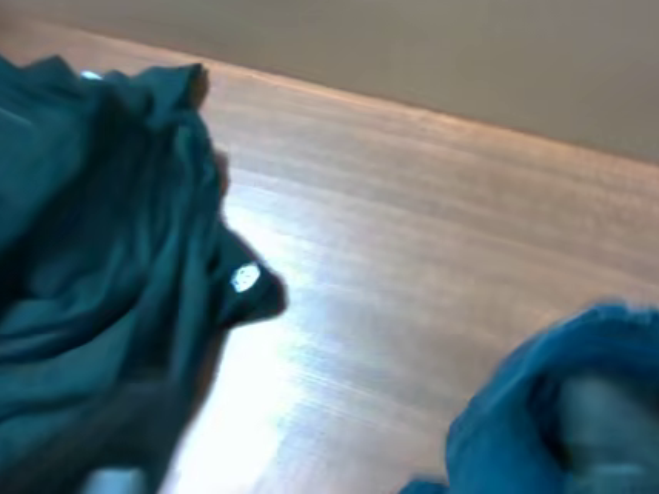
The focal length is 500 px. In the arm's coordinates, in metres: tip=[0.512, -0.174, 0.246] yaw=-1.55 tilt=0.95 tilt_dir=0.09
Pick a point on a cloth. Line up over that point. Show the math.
Cloth: at (73, 271)
Going straight down, the gripper lands at: (414, 454)
Gap right in the image ≈ -0.219 m
Gap up in the image ≈ 0.106 m
Image right, in the arm's axes = (cos(yaw), sin(yaw)) = (cos(-1.55), sin(-1.55)) = (0.021, -1.000)
Image up, in the arm's axes = (-sin(yaw), cos(yaw)) = (1.000, 0.021)
Move = gap right × image right + gap up × image up = -0.219 × (0.021, -1.000) + 0.106 × (1.000, 0.021) = (0.101, 0.221) m
New position = tip + move = (0.512, -0.174) + (0.101, 0.221) = (0.613, 0.047) m
Distance to move = √(0.101² + 0.221²) = 0.243 m
Lined up already (within 0.02 m)? 0.243 ≥ 0.02, so no
